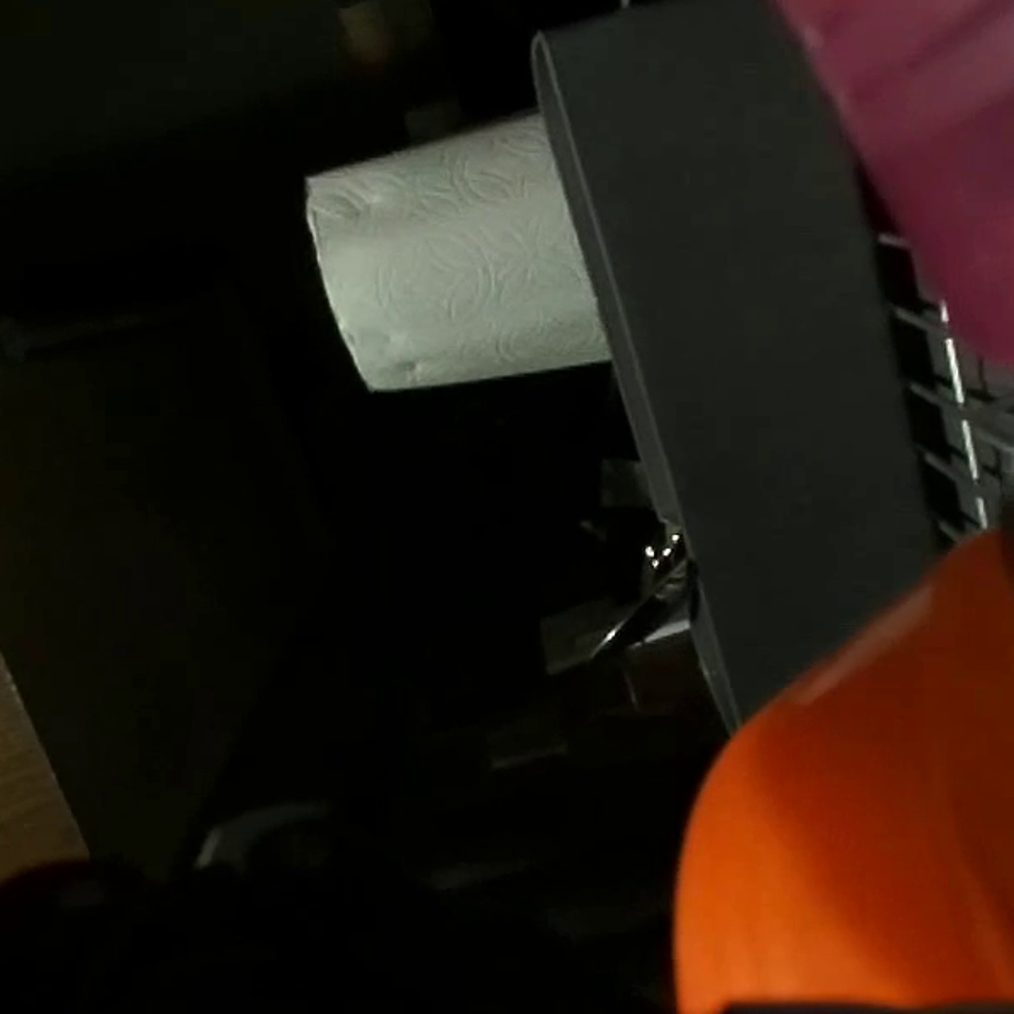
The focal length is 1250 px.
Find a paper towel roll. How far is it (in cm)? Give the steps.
Pixel: (440, 225)
Edge pixels: (418, 146), (484, 378)
Apparent size = sqrt((484 - 418)^2 + (378 - 146)^2) = 241 px
True size: about 13.1 cm
Distance from the camera = focal length * true size / apparent size = 1250 * 13.1 / 241 = 67.9 cm
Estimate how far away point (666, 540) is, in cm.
54.8
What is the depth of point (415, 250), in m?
0.67
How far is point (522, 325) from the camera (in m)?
0.69
